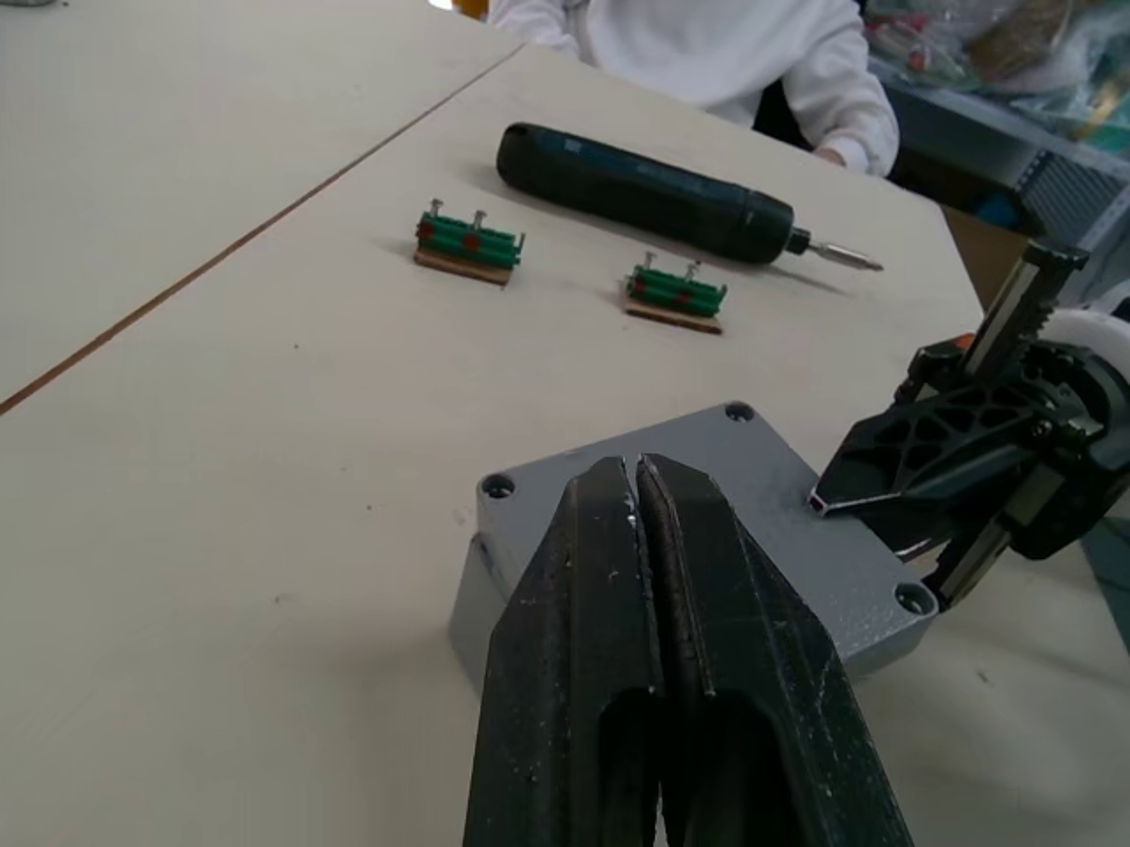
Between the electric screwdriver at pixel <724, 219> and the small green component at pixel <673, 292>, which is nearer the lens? The small green component
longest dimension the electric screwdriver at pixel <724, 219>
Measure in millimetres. 235 mm
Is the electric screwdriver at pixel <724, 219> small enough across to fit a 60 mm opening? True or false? True
